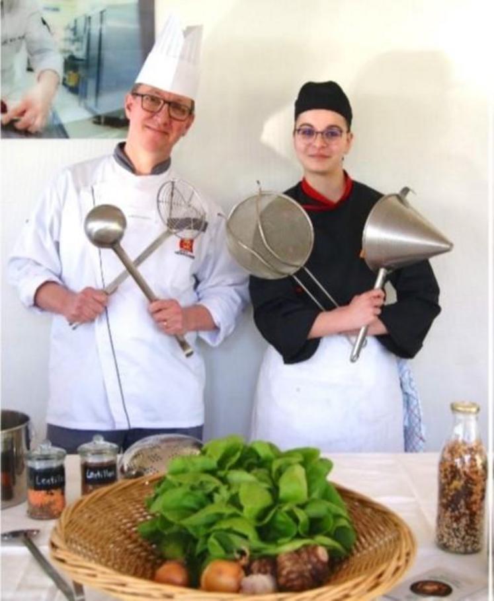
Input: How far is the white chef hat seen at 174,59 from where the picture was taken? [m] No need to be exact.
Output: 3.16 meters
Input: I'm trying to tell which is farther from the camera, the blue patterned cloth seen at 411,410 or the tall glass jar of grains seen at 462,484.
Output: the blue patterned cloth
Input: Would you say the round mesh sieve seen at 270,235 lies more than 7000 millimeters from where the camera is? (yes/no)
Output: no
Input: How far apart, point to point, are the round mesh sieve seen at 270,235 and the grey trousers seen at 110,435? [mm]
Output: 659 millimeters
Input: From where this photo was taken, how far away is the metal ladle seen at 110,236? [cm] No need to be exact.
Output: 301 centimeters
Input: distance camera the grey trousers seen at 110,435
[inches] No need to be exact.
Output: 126 inches
